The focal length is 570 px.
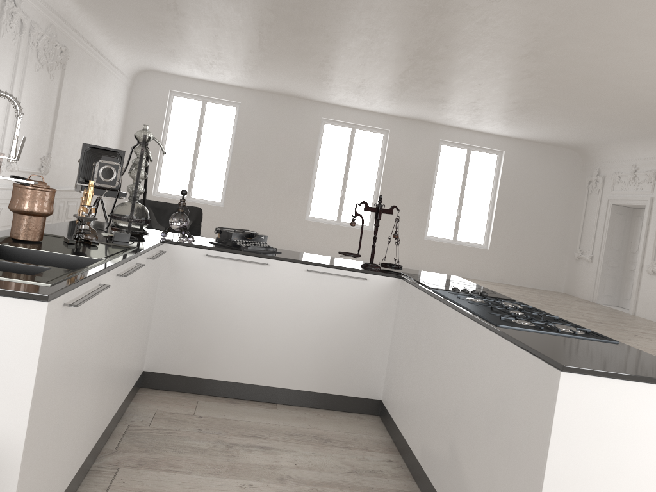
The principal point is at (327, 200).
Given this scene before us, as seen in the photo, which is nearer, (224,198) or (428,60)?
(428,60)

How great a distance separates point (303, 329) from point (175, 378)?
81cm

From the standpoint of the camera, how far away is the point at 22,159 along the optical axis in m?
8.22

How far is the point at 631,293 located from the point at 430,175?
5316 mm

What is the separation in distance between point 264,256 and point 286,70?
8537 mm

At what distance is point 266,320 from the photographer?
3433mm

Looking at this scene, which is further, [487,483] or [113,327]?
[113,327]

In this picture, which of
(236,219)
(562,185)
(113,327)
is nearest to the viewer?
(113,327)

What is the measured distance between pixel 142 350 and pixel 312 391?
1.04 m

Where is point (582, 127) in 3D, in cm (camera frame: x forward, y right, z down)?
(1217, 546, -158)

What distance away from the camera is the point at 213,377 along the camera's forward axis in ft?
11.1

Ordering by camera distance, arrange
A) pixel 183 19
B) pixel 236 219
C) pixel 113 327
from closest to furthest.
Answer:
1. pixel 113 327
2. pixel 183 19
3. pixel 236 219

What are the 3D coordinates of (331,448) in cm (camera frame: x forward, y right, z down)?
(294, 2, 129)

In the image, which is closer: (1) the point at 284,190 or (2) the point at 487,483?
(2) the point at 487,483

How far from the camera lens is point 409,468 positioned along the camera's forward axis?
2827 millimetres

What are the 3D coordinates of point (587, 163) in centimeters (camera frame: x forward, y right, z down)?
(1494, 685, -99)

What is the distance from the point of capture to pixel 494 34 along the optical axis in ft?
24.3

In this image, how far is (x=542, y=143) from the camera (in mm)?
15030

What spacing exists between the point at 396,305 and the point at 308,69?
26.9 feet

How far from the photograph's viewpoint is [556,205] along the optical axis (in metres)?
15.1

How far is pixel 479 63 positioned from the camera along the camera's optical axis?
28.9 feet

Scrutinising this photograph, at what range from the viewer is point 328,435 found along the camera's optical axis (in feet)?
10.1

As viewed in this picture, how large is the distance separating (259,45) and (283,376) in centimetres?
747
